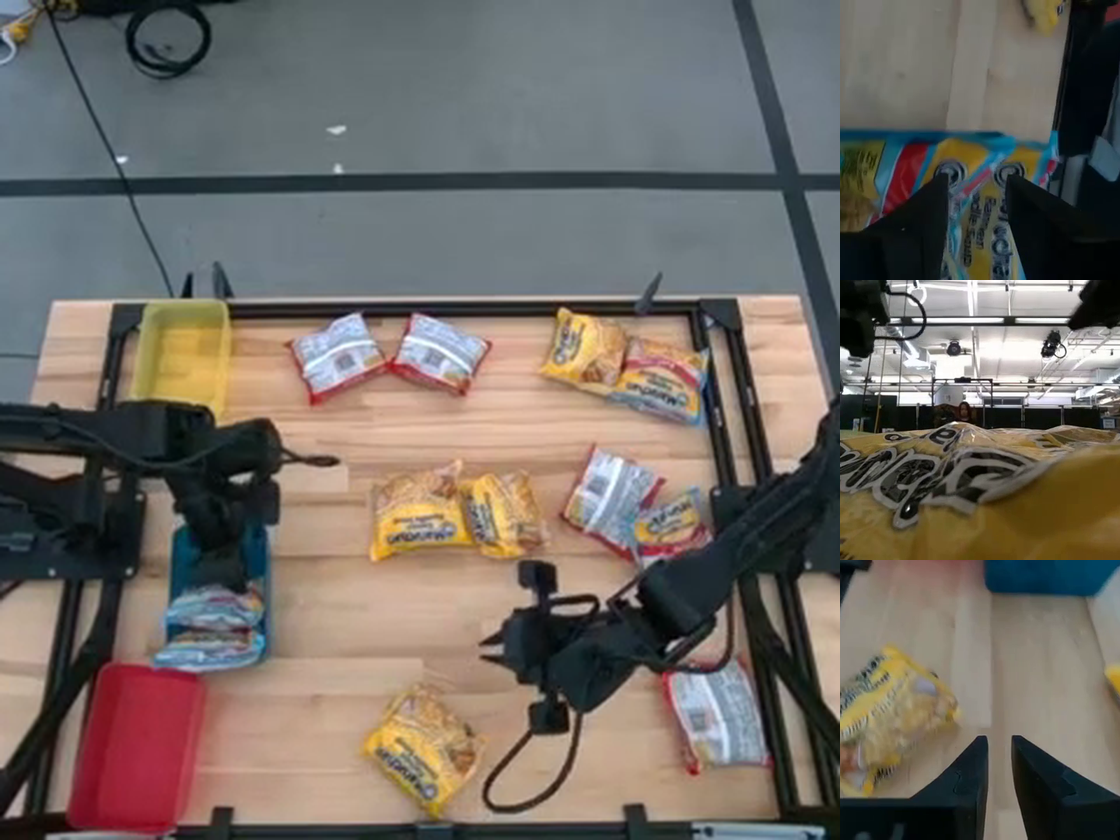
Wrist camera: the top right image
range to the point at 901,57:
19.3 cm
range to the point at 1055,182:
39.1 cm
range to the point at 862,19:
16.8 cm
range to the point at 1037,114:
34.3 cm
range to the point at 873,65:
17.7 cm
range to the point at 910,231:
5.7 cm
